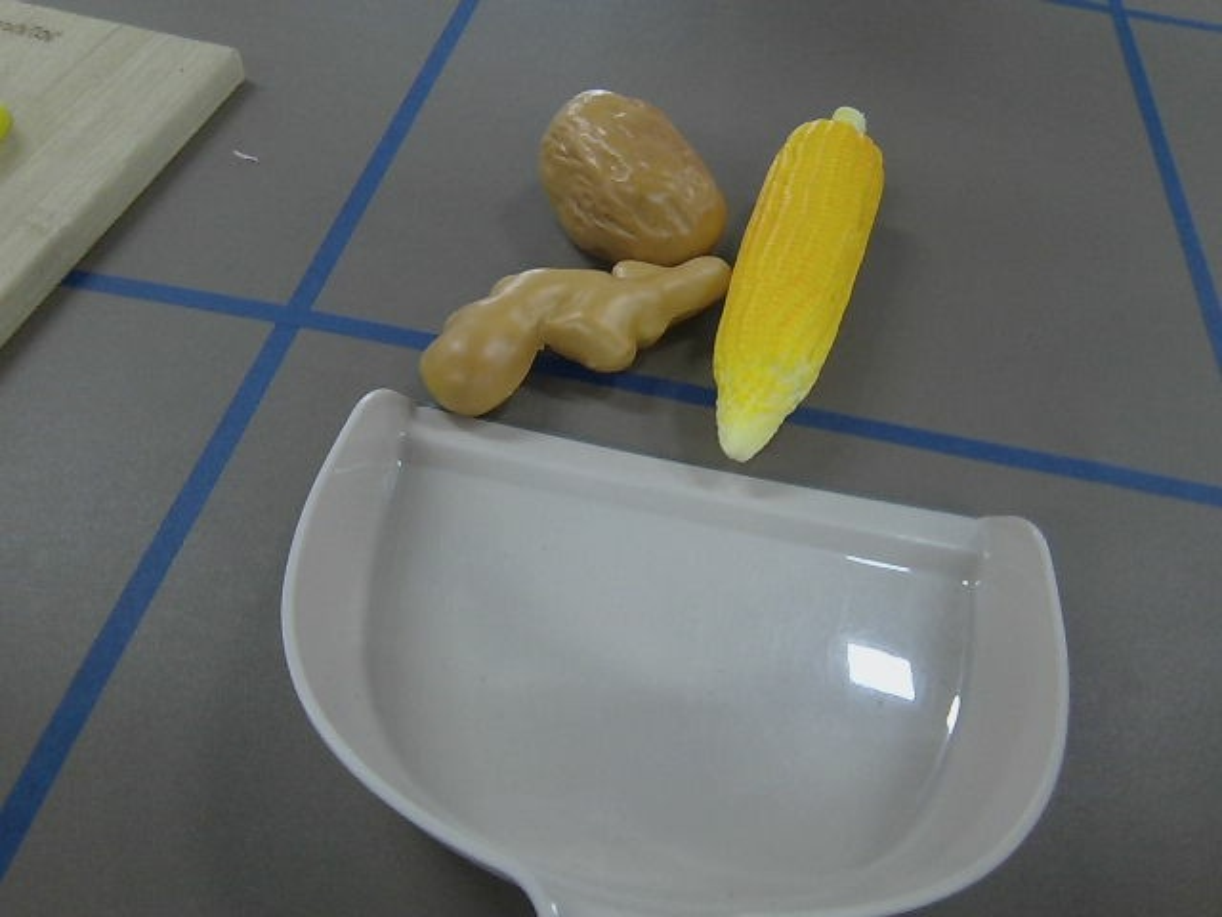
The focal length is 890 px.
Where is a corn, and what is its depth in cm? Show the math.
Location: (812, 218)
Endpoints: (736, 265), (847, 301)
Apparent size = sqrt((847 - 736)**2 + (301 - 265)**2) = 117 px
Physical size ~ 4.5 cm
Distance from the camera = focal length * physical size / apparent size = 890 * 4.5 / 117 = 34.2 cm
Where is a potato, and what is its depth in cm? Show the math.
Location: (634, 195)
Endpoints: (566, 105), (682, 261)
Apparent size = sqrt((682 - 566)**2 + (261 - 105)**2) = 194 px
Physical size ~ 8.5 cm
Distance from the camera = focal length * physical size / apparent size = 890 * 8.5 / 194 = 39.0 cm
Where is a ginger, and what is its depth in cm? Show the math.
Location: (583, 314)
Endpoints: (421, 368), (730, 269)
Apparent size = sqrt((730 - 421)**2 + (368 - 269)**2) = 324 px
Physical size ~ 13.2 cm
Distance from the camera = focal length * physical size / apparent size = 890 * 13.2 / 324 = 36.3 cm
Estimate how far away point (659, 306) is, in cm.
34.9
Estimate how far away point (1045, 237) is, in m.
0.428
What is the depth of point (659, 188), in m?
0.359
